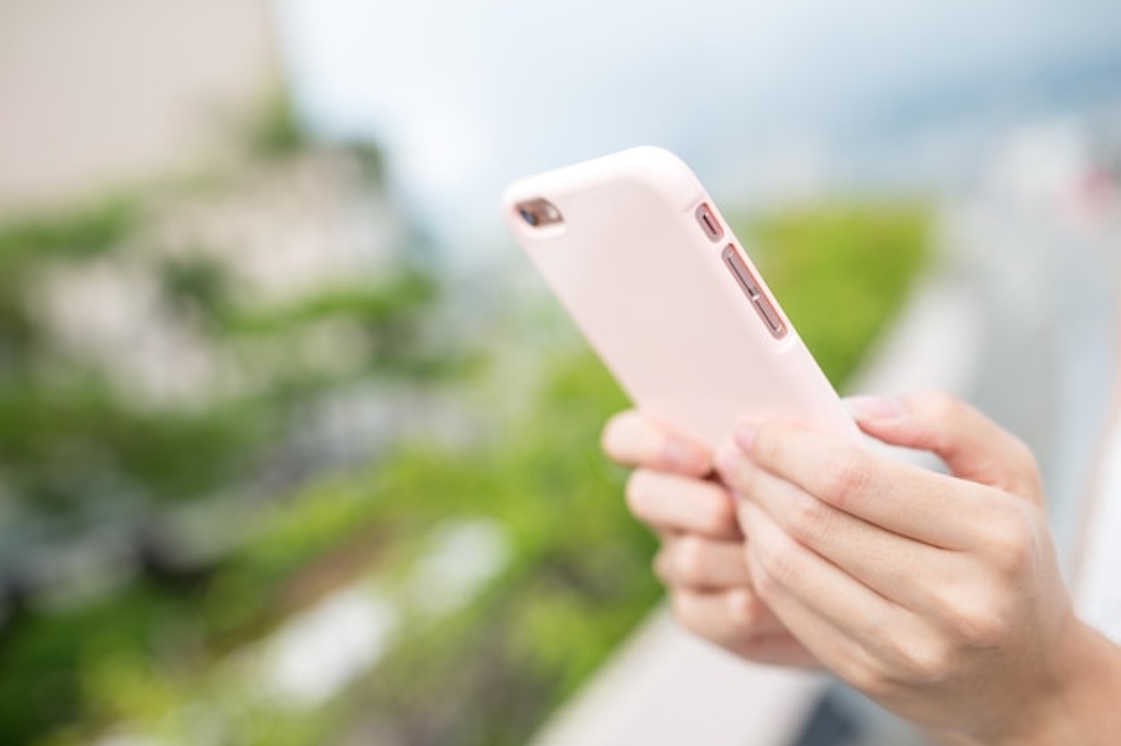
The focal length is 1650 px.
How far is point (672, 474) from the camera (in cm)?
48.7
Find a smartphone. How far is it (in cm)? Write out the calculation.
Pixel: (668, 294)
Endpoints: (547, 176), (851, 437)
Span in pixels = sqrt((851 - 547)^2 + (437 - 176)^2) = 401 px
True span: about 10.5 cm
Depth = focal length * true span / span in pixels = 1650 * 10.5 / 401 = 43.2 cm
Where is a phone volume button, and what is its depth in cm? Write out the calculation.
Pixel: (754, 292)
Endpoints: (724, 247), (783, 337)
Span in pixels = sqrt((783 - 724)^2 + (337 - 247)^2) = 108 px
True span: about 2.7 cm
Depth = focal length * true span / span in pixels = 1650 * 2.7 / 108 = 41.2 cm
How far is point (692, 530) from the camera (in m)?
0.48
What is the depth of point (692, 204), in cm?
39.7
